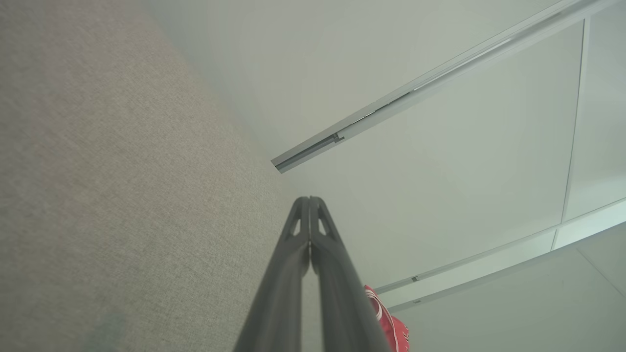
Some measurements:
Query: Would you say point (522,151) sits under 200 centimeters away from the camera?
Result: yes
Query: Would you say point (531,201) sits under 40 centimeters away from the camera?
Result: no
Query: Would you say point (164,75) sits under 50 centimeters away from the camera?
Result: yes
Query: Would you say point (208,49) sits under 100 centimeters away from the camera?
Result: yes
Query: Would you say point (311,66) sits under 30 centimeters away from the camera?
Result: no
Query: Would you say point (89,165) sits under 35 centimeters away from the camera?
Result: yes
